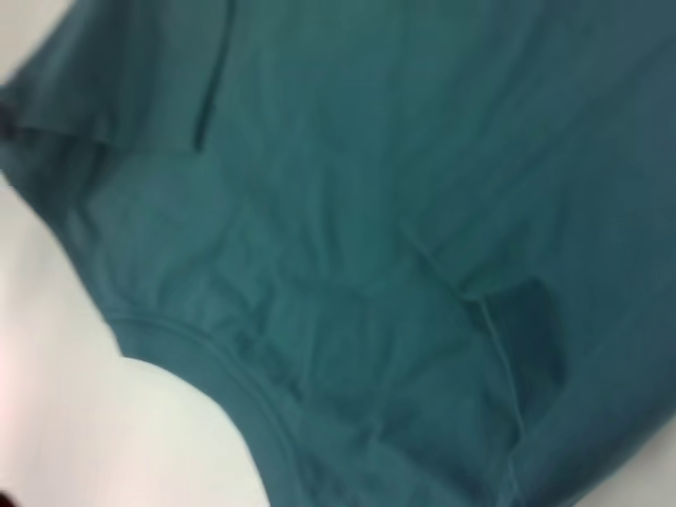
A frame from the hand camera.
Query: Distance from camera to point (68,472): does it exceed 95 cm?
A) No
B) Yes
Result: A
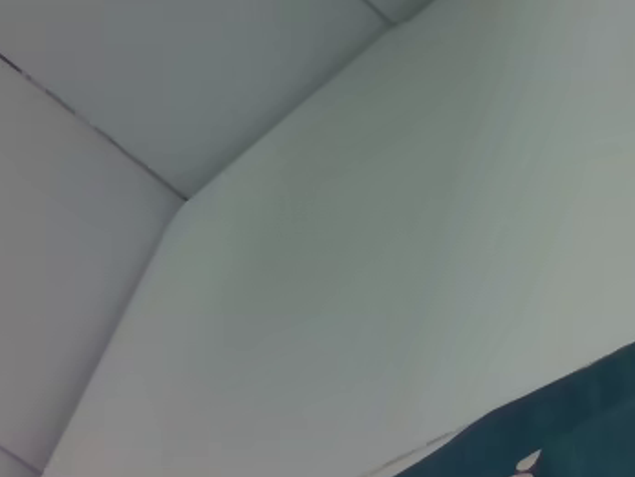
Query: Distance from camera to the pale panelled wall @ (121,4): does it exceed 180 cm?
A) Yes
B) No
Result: B
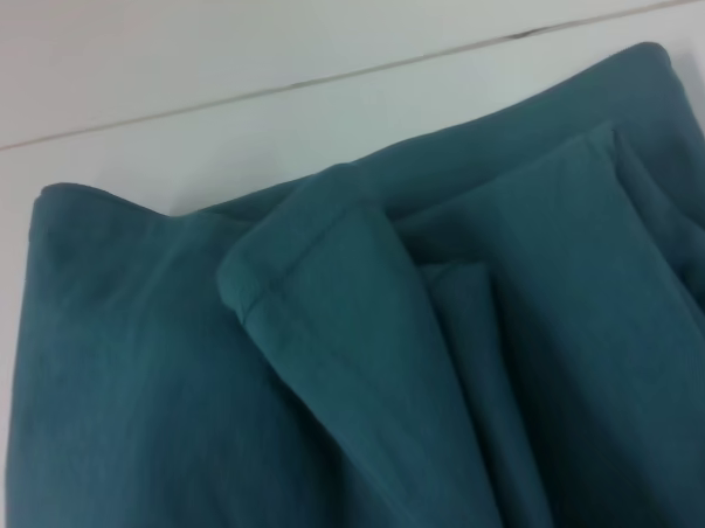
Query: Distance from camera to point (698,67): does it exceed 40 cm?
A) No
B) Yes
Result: A
